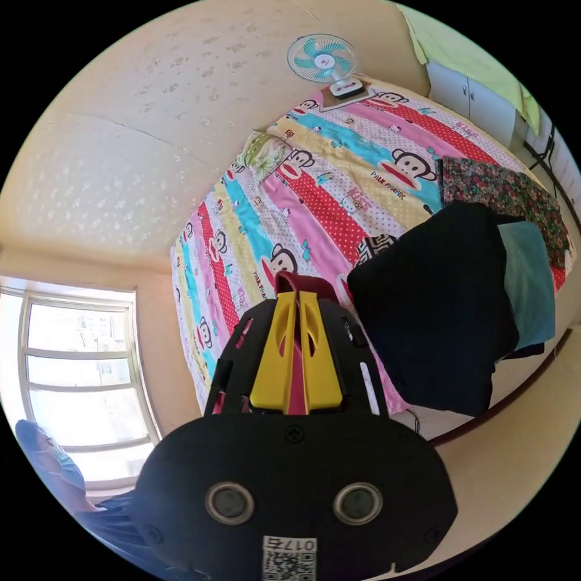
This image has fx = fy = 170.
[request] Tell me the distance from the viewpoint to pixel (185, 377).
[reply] 143.5 cm.
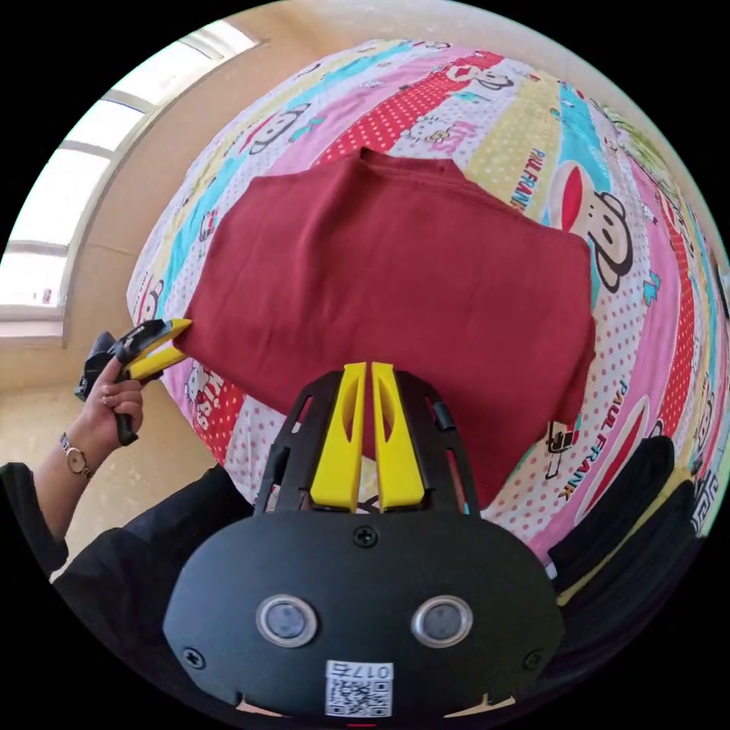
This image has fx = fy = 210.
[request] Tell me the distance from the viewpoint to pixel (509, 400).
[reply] 16.7 cm.
